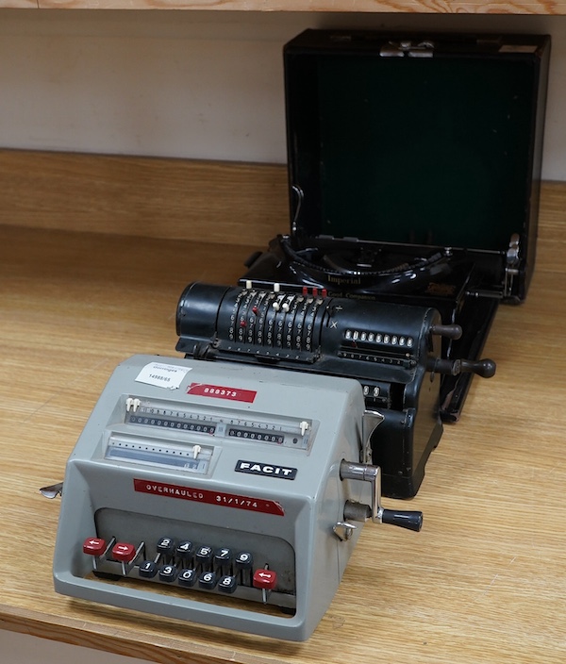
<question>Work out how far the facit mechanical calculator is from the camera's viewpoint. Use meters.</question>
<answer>1.17</answer>
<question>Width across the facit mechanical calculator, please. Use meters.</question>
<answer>0.26</answer>
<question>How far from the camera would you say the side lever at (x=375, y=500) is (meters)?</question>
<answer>1.21</answer>
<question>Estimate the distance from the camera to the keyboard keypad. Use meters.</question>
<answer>1.21</answer>
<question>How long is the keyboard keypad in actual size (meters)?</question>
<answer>0.16</answer>
